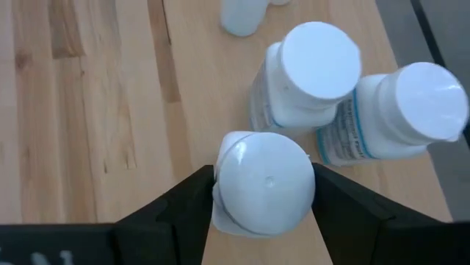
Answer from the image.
distance gripper fingertips→the white-capped cylindrical medicine bottle at [264, 180]? A rough figure will do.
19mm
